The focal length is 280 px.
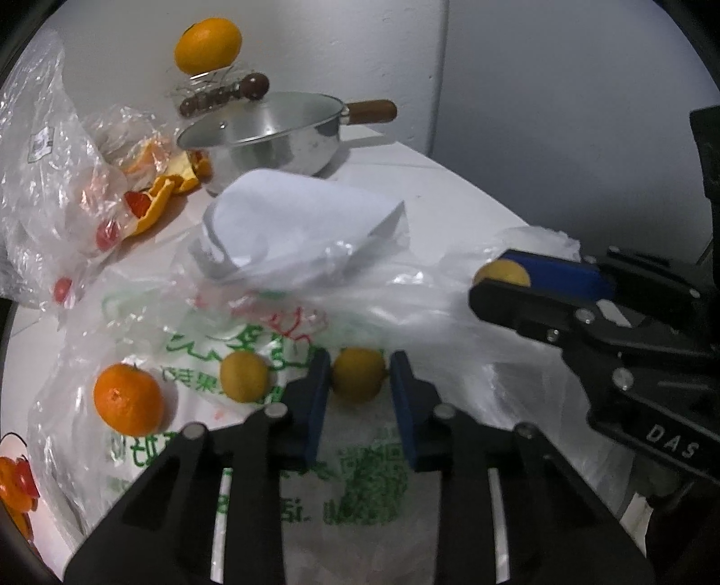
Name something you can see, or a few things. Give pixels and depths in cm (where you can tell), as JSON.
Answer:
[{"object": "tangerine", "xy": [128, 400]}, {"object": "small yellow fruit", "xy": [358, 374], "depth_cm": 11.3}, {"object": "large orange", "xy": [208, 45]}, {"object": "printed plastic bag", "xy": [202, 380], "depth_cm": 12.6}, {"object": "white paper sheet", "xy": [297, 216], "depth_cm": 10.6}, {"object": "lidded steel pan", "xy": [279, 144], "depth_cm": 19.0}]

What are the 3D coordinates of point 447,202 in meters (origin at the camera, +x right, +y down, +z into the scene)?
(0.081, -0.080, 0.232)

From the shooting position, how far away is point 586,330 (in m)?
0.061

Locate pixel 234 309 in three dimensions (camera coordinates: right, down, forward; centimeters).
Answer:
(-5.7, 0.9, 11.9)

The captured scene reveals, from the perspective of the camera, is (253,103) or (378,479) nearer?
(378,479)

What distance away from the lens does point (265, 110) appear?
20.7 cm

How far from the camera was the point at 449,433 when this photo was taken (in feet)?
0.228

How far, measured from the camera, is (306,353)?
136 mm

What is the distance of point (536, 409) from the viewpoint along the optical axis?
0.112m

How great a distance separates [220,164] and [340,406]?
0.681 feet

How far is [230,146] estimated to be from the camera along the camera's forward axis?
0.178m

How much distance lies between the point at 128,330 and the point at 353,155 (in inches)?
10.90

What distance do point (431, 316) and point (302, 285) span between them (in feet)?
0.227

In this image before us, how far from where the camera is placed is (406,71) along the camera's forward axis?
1.636 ft

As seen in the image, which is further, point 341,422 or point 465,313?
point 465,313

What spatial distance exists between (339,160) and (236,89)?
203mm

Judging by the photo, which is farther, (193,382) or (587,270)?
(193,382)

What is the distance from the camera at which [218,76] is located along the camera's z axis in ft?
0.854
